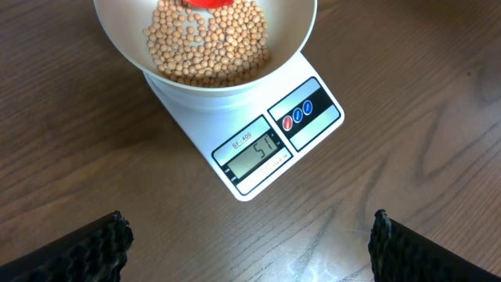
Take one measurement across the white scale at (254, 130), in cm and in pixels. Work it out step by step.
Real size ≈ 15.2 cm
Edge pixels: (191, 141), (303, 55)
Size in the image = √((303 − 191)² + (141 − 55)²) = 141 px
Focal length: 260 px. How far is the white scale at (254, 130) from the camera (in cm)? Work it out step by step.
Distance from the camera = focal length × real size ÷ size in the image = 260 × 15.2 ÷ 141 = 28.0 cm
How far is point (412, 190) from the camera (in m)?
0.294
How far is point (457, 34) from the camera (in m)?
0.341
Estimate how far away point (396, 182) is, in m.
0.293
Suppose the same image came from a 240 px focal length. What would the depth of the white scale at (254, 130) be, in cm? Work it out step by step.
Distance from the camera = focal length × real size ÷ size in the image = 240 × 15.2 ÷ 141 = 25.9 cm
